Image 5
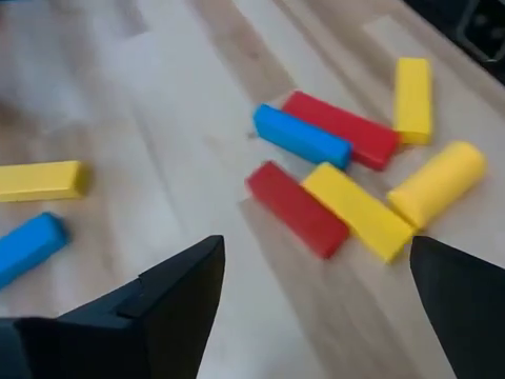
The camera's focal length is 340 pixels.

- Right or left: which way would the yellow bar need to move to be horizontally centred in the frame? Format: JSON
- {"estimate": "left"}
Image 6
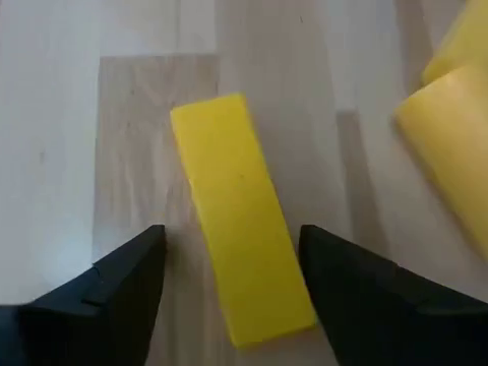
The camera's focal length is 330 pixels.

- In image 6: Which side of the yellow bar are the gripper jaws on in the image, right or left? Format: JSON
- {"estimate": "left"}
